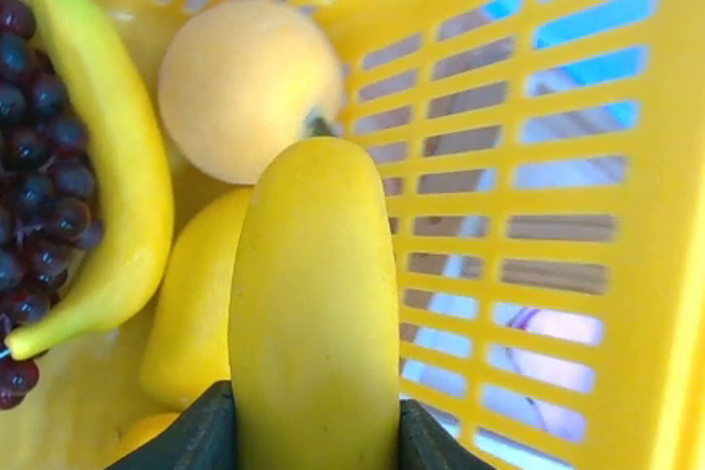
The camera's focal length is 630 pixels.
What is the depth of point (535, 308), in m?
0.21
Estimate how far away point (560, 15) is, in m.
0.20
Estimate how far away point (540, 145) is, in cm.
20.6
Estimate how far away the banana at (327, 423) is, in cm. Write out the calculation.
Physical size ≈ 3.2 cm
Endpoints: (238, 425), (398, 422)
Size in the image = √((398 - 238)² + (425 - 422)²) = 160 px
Depth = focal length · physical size / size in the image = 630 · 3.2 / 160 = 12.6 cm
